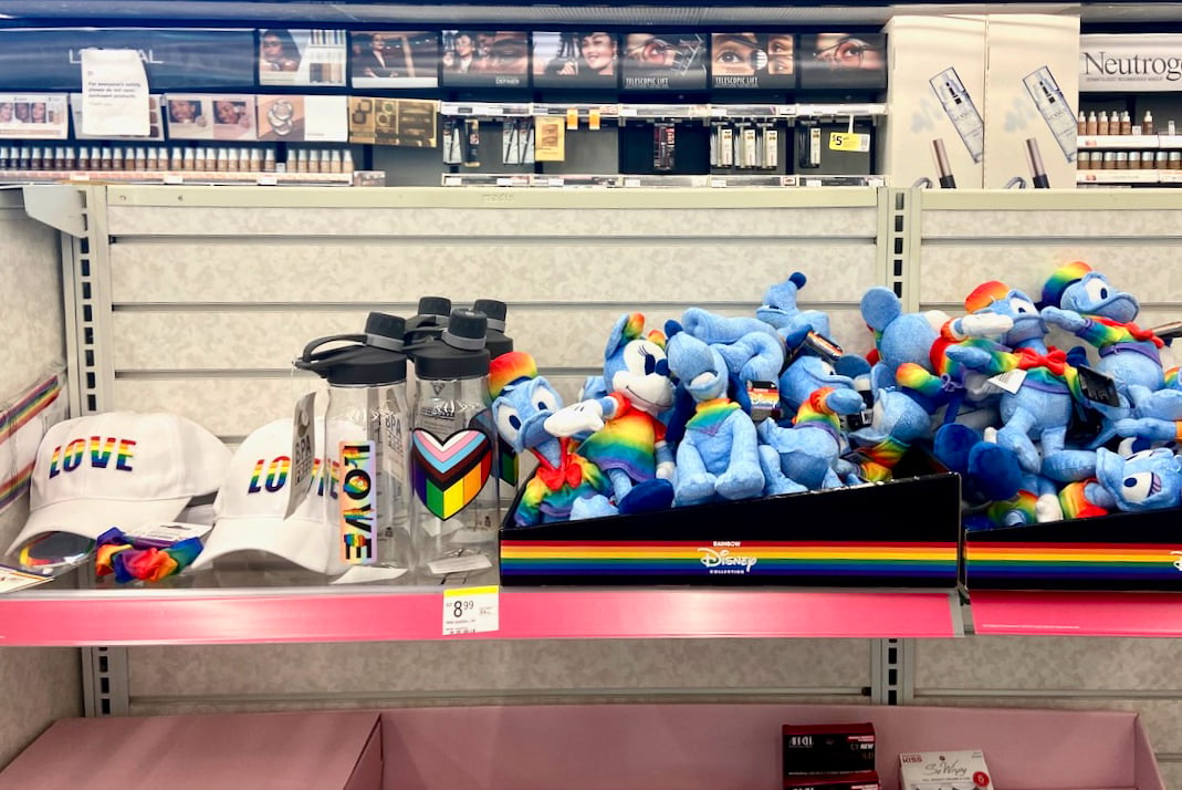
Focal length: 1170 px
Operator: is the clear water bottle near (452, 454) thinner than 4 centimeters across
(Y/N)
Robot: N.
Operator: Which is largest, the clear water bottle near (452, 454) or the white product tag near (303, 451)? Tell me briefly.
Robot: The clear water bottle, by longest dimension.
Operator: How long is the black display bin near (755, 541), measured along its longest visible side? Answer in a sentence.
Robot: It's about 39.9 centimeters long.
Operator: From the camera, how far is the white baseball cap near (119, 474)? Answer in a sentence.
Robot: It's 123.3 centimeters away.
Operator: Please tell me the depth of the blue plush toy near (1032, 390) as seen from the camera. Tell me briefly.
Robot: 113.5 centimeters or so.
